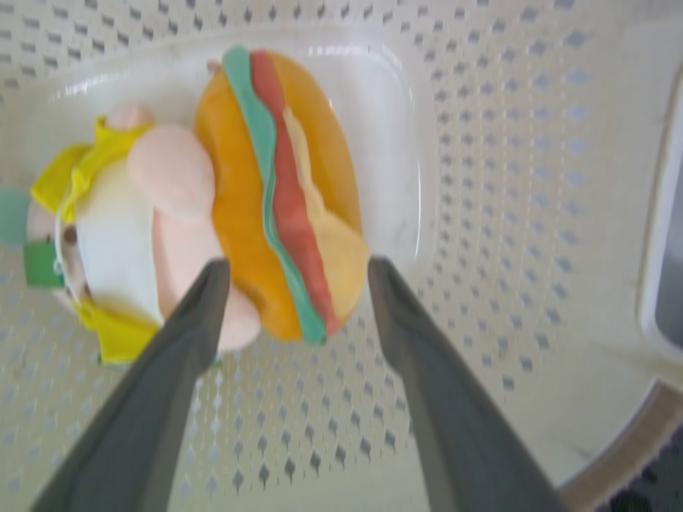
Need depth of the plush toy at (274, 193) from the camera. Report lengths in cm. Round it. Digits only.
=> 14
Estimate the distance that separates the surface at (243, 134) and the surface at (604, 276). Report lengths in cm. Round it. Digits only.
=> 16
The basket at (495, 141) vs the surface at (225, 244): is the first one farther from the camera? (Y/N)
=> Y
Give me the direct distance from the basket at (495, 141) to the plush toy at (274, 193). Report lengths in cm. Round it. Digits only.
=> 12
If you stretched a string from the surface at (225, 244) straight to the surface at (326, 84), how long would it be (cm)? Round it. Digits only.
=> 12
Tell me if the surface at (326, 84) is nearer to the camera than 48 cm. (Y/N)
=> Y
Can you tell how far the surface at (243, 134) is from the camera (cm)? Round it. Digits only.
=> 14
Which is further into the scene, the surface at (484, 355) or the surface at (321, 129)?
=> surface at (484, 355)
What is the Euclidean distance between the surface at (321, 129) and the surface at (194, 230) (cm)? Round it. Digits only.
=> 7
